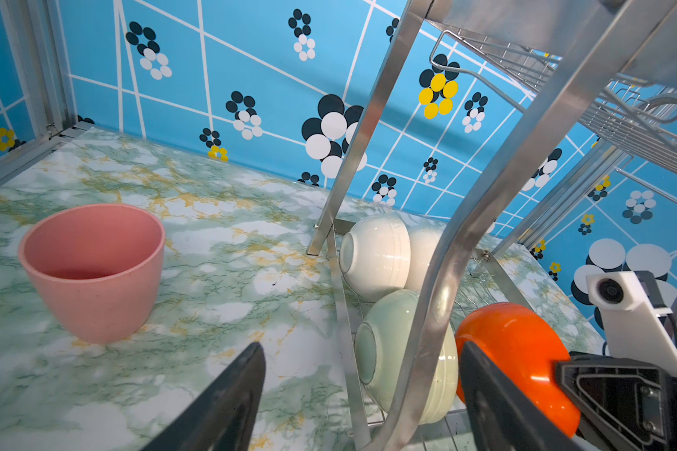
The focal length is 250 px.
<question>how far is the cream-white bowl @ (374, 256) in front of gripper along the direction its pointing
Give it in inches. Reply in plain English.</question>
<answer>The forward offset of the cream-white bowl @ (374, 256) from the gripper's fingertips along the gripper's axis is 7.7 in.</answer>
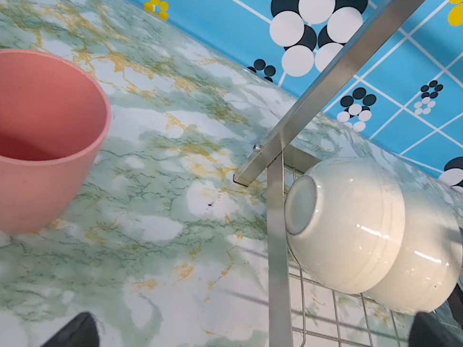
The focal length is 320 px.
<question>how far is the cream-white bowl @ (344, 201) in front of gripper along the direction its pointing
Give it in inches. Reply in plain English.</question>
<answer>The forward offset of the cream-white bowl @ (344, 201) from the gripper's fingertips along the gripper's axis is 6.8 in.</answer>
